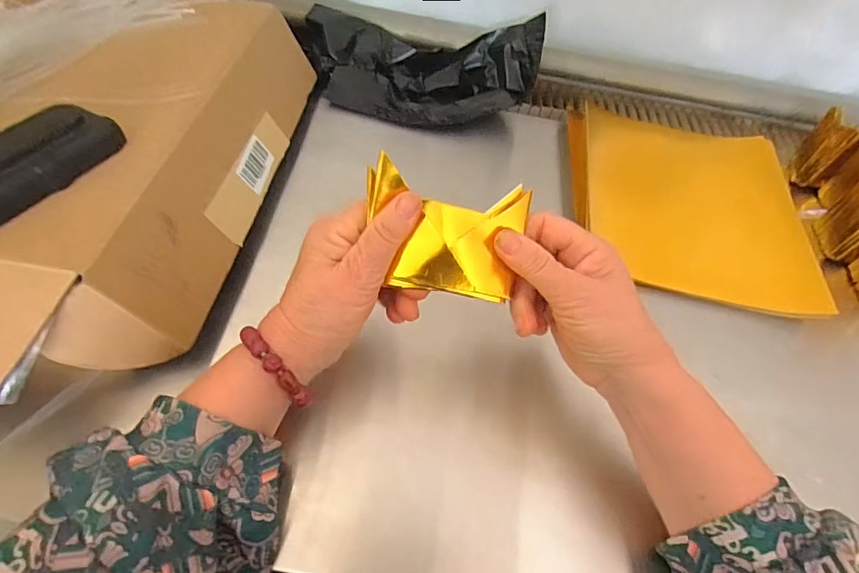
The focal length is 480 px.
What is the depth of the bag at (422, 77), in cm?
55.1
